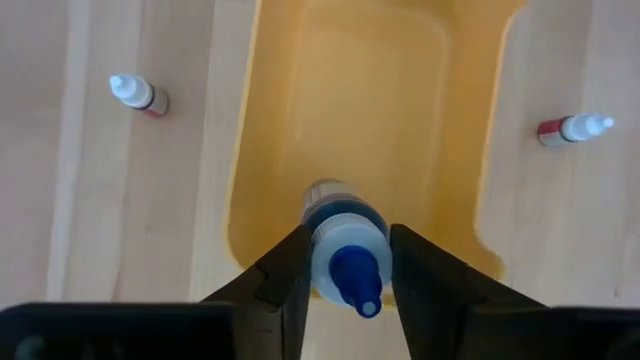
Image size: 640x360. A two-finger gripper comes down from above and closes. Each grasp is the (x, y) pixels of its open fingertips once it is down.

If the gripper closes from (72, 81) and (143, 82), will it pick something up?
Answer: No

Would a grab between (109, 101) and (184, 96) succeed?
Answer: Yes

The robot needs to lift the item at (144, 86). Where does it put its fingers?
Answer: [[132, 126], [163, 73]]

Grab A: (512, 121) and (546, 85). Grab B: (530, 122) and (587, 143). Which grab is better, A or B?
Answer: B

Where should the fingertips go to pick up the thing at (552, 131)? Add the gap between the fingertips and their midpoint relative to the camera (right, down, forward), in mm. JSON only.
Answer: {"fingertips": [[553, 104], [562, 158]], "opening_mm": 40, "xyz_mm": [172, -38, 235]}

